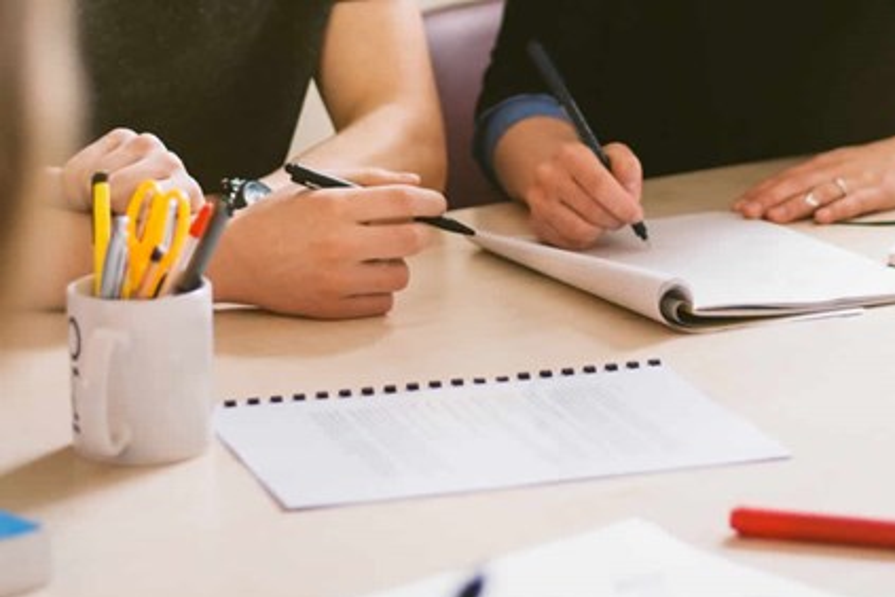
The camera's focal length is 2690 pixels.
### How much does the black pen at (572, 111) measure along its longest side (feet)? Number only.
0.5

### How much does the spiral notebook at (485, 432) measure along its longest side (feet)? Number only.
1.0

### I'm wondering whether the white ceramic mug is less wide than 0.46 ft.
yes

